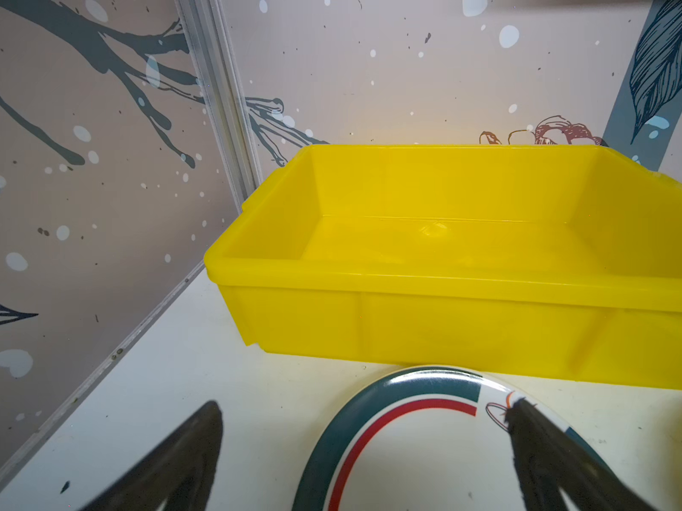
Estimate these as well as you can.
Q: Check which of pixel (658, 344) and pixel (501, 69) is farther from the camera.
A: pixel (501, 69)
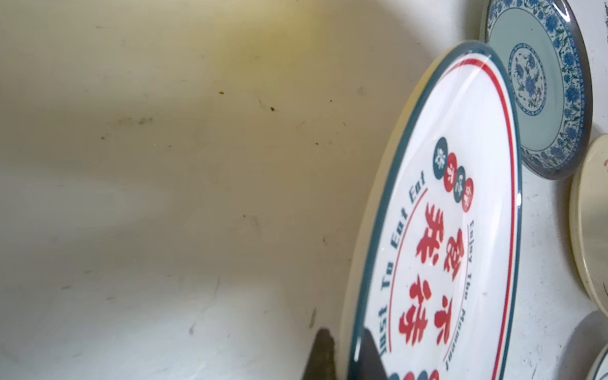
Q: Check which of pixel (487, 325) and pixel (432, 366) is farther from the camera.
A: pixel (487, 325)
